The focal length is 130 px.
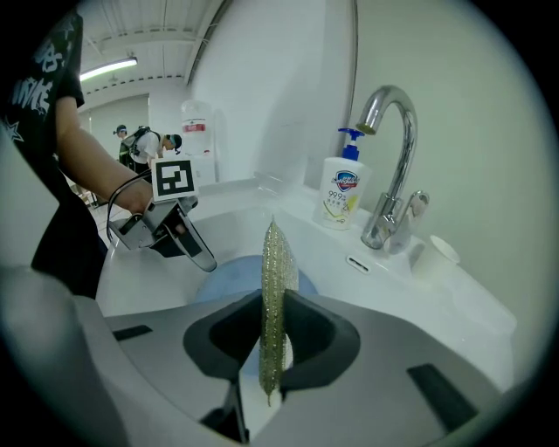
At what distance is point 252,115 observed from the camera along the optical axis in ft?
1.673

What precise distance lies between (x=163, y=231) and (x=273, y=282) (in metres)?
0.210

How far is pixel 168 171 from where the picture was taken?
145 mm

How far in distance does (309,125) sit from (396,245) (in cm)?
37.6

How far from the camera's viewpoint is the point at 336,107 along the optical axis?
323 mm

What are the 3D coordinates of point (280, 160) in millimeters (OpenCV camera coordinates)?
(15, -239, 458)

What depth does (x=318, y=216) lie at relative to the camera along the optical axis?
28.3cm

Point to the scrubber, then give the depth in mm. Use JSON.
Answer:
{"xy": [274, 261], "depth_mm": 102}

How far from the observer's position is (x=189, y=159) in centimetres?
16.4

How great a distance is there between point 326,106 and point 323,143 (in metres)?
0.116

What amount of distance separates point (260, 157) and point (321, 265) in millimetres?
504

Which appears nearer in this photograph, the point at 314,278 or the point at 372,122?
the point at 372,122

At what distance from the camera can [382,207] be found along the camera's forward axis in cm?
20.3

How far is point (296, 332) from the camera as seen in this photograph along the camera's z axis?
81 mm

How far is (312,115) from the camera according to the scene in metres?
0.309

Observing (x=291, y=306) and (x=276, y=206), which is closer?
(x=291, y=306)

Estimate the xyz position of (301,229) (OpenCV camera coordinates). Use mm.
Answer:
(61, 11, 315)

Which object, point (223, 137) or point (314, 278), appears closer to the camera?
point (314, 278)
